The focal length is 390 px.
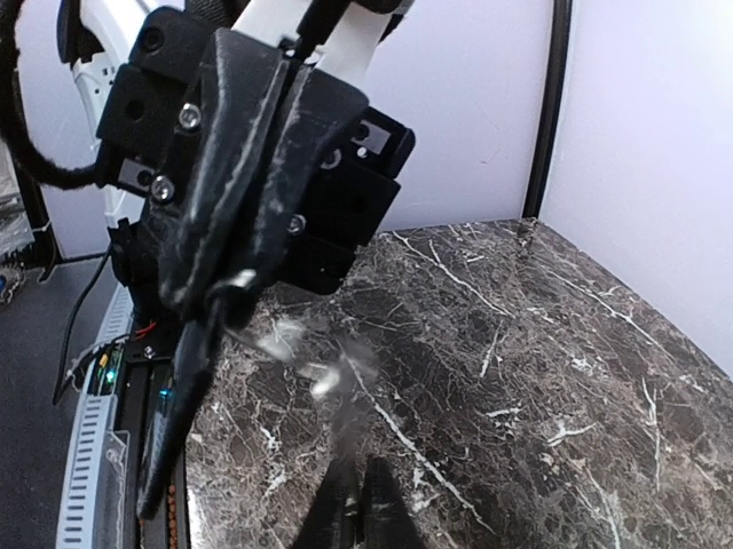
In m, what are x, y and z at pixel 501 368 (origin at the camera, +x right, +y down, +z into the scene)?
(0.169, 0.108, 0.427)

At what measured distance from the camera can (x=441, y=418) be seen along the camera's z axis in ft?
1.211

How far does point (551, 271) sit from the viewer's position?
2.014ft

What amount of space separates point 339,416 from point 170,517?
18.8cm

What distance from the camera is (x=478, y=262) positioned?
63.2 centimetres

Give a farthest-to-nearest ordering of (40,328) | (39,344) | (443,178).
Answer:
(443,178) > (40,328) > (39,344)

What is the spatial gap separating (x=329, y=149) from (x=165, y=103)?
6.1 centimetres

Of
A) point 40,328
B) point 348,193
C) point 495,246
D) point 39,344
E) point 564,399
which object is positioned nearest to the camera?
point 348,193

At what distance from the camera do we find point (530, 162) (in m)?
0.807

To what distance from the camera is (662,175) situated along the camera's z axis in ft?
1.669

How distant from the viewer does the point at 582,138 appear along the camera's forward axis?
677 mm

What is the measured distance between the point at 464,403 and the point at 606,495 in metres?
0.179

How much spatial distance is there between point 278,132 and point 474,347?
436 mm

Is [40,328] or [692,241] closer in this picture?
[40,328]

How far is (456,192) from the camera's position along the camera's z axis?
0.786 m

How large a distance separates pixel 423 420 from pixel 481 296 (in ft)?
0.791

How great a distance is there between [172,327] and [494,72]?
717mm

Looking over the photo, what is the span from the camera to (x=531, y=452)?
0.328 m

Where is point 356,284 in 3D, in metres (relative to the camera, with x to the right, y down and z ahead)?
(0.002, 0.012, 0.565)

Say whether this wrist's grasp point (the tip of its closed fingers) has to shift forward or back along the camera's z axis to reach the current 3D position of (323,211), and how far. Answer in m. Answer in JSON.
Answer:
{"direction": "forward", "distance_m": 0.039}

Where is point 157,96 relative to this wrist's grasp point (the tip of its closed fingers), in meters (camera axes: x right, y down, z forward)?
(-0.060, -0.106, 0.007)

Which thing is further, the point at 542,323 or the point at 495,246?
the point at 495,246

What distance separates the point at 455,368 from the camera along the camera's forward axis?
0.426m

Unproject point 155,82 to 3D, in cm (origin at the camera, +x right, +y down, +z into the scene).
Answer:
(-6.0, -5.8, 9.8)

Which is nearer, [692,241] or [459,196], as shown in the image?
[692,241]

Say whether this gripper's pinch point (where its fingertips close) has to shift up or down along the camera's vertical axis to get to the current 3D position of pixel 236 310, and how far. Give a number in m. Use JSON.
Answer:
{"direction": "up", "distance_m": 0.047}

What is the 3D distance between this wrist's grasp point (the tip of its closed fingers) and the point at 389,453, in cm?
26.7
